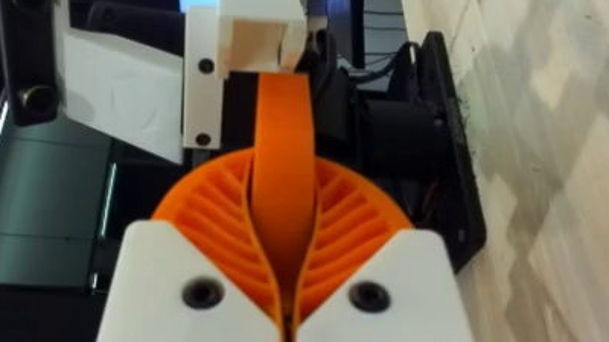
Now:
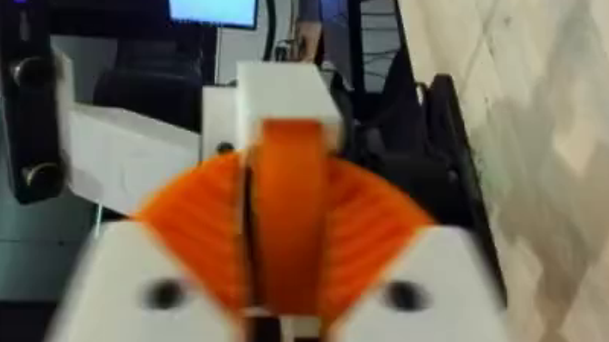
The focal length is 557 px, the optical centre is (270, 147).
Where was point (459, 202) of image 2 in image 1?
[444, 148]
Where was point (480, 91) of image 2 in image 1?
[468, 42]
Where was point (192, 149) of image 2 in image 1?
[176, 71]
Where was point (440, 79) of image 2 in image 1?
[432, 36]
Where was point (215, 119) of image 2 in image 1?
[196, 36]
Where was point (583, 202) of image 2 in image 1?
[557, 129]
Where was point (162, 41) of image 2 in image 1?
hidden
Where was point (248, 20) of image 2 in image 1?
hidden
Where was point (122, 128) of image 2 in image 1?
[112, 51]
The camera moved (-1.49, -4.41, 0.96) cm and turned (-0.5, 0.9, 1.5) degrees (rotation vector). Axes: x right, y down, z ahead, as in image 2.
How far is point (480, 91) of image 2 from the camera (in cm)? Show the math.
In image 1: (468, 42)
Lens distortion: small
With the camera's turn undone = (468, 42) rotated by (0.5, -0.9, -1.5) degrees = (456, 33)
Parallax in y = 33 - 91 = -58 px
Pixels from centre = 33 - 147 = -114 px
Depth = (focal length × move down - pixels from centre × move ahead) / parallax = (557 × (-4.41) - (-114) × 0.96) / (-58) = (-2456.37 - (-109.44)) / (-58) = -2346.93 / (-58) = 40.5 cm
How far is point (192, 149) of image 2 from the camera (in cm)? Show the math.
In image 1: (176, 71)
Lens distortion: small
With the camera's turn undone = (176, 71) rotated by (0.5, -0.9, -1.5) degrees = (165, 68)
Parallax in y = 68 - 149 = -81 px
Pixels from centre = 68 - 147 = -79 px
Depth = (focal length × move down - pixels from centre × move ahead) / parallax = (557 × (-4.41) - (-79) × 0.96) / (-81) = (-2456.37 - (-75.84)) / (-81) = -2380.53 / (-81) = 29.4 cm
